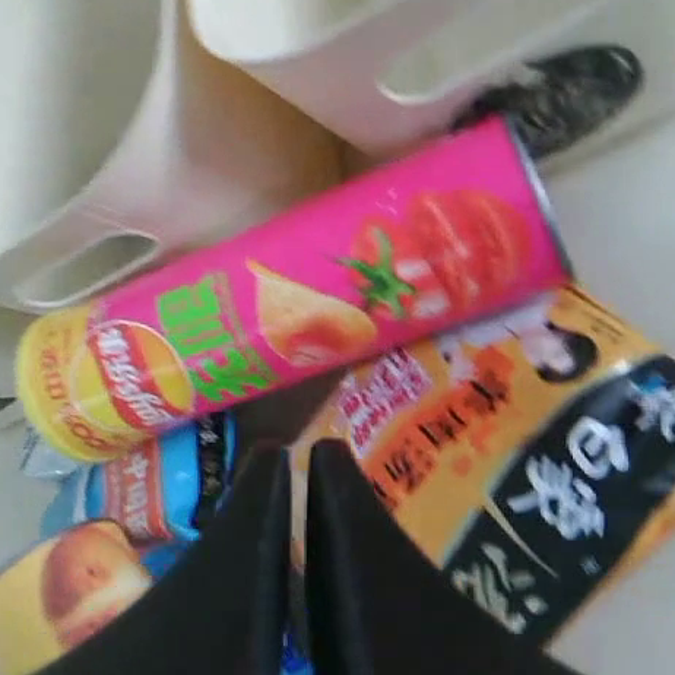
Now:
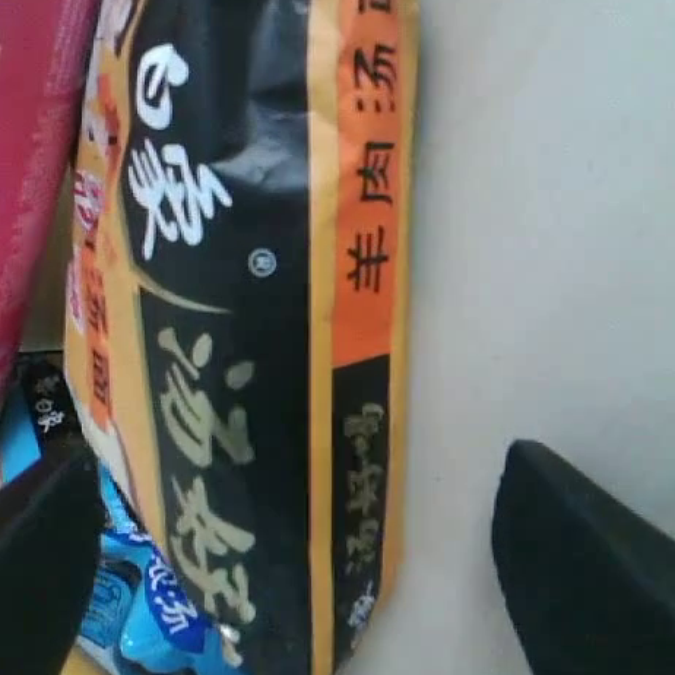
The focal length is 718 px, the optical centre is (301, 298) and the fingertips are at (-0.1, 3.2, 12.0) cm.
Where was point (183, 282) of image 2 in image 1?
[535, 542]
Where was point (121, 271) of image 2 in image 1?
[469, 487]
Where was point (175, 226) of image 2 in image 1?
[555, 518]
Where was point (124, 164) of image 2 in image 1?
[527, 450]
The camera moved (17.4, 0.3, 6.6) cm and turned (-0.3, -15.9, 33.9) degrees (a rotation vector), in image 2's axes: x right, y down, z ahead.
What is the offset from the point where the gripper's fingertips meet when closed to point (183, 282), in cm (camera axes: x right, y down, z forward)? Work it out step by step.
Match in image 1: (535, 542)
Lens distortion: small
Without the rotation = (535, 542) rotated by (0.3, 15.9, -33.9) degrees = (893, 314)
Shift in x = 893 − 183 = 710 px
Pixels from centre = 893 − 301 = 592 px
Depth = (focal length × move right − pixels from centre × move ahead) ÷ shift = (718 × 17.4 − 592 × 6.6) ÷ 710 = (12493.2 − 3907.2) ÷ 710 = 8586 ÷ 710 = 12.1 cm
Right of the camera = (x − centre x) × depth ÷ focal length = (183 − 301) × 12.1 ÷ 718 = -2.0 cm
Down from the camera = (y − centre y) × depth ÷ focal length = (282 − 298) × 12.1 ÷ 718 = -0.3 cm
Offset = (right, down, depth) − fingertips = (-2.0, -0.3, 12.1) − (-0.1, 3.2, 12.0) = (-1.9, -3.5, 0.1) cm
Would the fingertips close on that exact spot? no
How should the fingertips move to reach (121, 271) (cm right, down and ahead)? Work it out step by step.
Match in image 1: (469, 487)
Lens distortion: small
Without the rotation = (469, 487) rotated by (0.3, 15.9, -33.9) degrees = (779, 303)
Shift in x = 779 − 121 = 658 px
Pixels from centre = 779 − 301 = 478 px
Depth = (focal length × move right − pixels from centre × move ahead) ÷ shift = (718 × 17.4 − 478 × 6.6) ÷ 658 = (12493.2 − 3154.8) ÷ 658 = 9338.4 ÷ 658 = 14.2 cm
Right of the camera = (x − centre x) × depth ÷ focal length = (121 − 301) × 14.2 ÷ 718 = -3.6 cm
Down from the camera = (y − centre y) × depth ÷ focal length = (271 − 298) × 14.2 ÷ 718 = -0.5 cm
Offset = (right, down, depth) − fingertips = (-3.6, -0.5, 14.2) − (-0.1, 3.2, 12.0) = (-3.5, -3.7, 2.2) cm
Would the fingertips close on that exact spot? no
